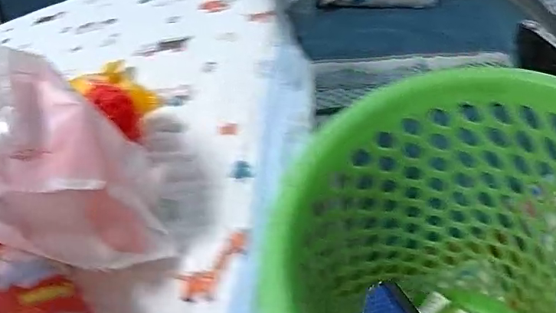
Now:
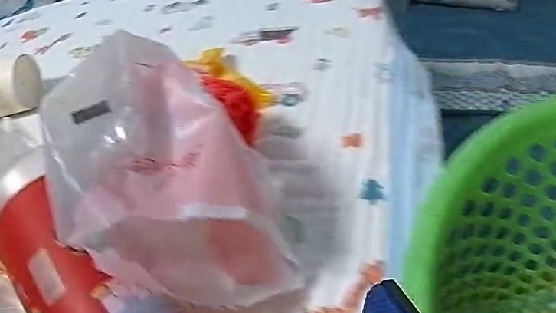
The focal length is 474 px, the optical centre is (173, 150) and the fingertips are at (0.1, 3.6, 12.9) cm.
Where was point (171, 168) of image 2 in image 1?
[44, 154]
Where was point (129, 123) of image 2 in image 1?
[9, 119]
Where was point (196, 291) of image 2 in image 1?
[72, 255]
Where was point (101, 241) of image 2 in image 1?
out of view
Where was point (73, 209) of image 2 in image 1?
out of view
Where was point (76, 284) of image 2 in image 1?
out of view
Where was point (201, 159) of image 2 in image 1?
[68, 144]
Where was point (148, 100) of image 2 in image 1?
[26, 101]
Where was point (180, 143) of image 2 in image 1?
[52, 133]
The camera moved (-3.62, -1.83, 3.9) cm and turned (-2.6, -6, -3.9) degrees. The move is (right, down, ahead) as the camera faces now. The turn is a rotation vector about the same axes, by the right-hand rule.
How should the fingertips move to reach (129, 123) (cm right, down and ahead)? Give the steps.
Same point in image 1: (9, 119)
Lens distortion: too large to triangulate
Depth ≈ 17.9 cm
Right of the camera = (x − centre x) × depth / focal length = (129 − 173) × 17.9 / 474 = -1.7 cm
Down from the camera = (y − centre y) × depth / focal length = (123 − 150) × 17.9 / 474 = -1.0 cm
Offset = (right, down, depth) − fingertips = (-1.7, -1.0, 17.9) − (0.1, 3.6, 12.9) = (-1.8, -4.6, 5.0) cm
Between the fingers? no
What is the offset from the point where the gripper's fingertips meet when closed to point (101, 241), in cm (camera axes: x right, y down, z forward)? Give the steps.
Same point in image 1: out of view, so can't triangulate
Depth ≈ 16.1 cm
Right of the camera = (x − centre x) × depth / focal length = (101 − 173) × 16.1 / 474 = -2.4 cm
Down from the camera = (y − centre y) × depth / focal length = (241 − 150) × 16.1 / 474 = 3.1 cm
Offset = (right, down, depth) − fingertips = (-2.4, 3.1, 16.1) − (0.1, 3.6, 12.9) = (-2.5, -0.5, 3.2) cm
Between the fingers? no
